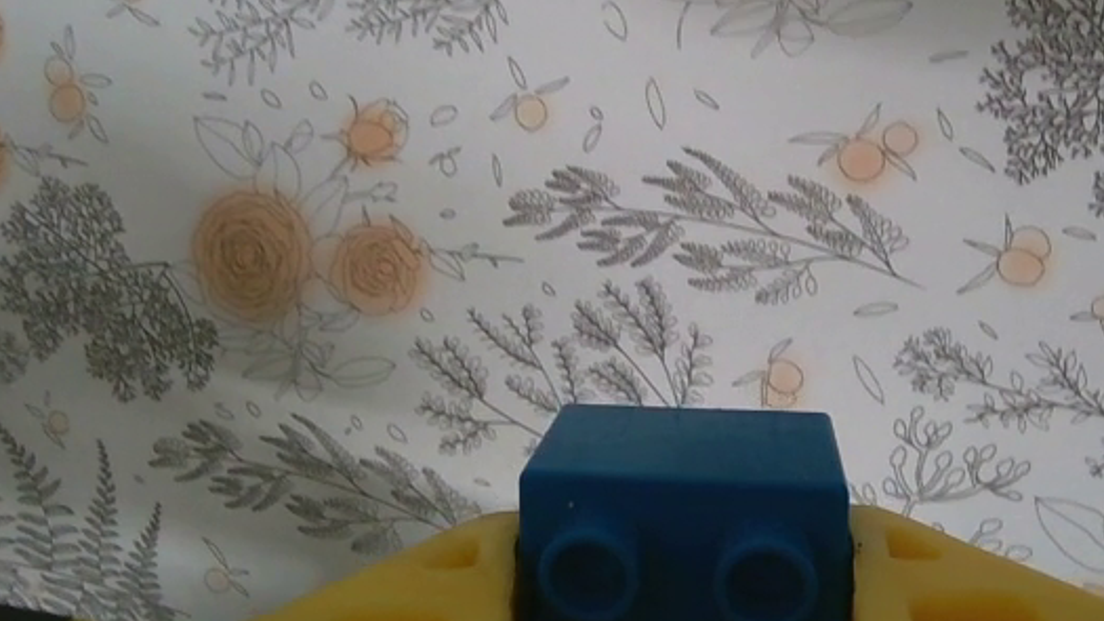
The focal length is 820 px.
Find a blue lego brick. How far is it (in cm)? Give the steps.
Location: (688, 548)
Opposite edges: (518, 577), (850, 577)
Span in pixels = 850 − 518 = 332 px
True span ≈ 3.2 cm
Depth = focal length × true span / span in pixels = 820 × 3.2 / 332 = 7.9 cm
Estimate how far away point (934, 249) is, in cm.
21.0
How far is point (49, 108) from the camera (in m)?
0.254
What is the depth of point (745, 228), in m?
0.218
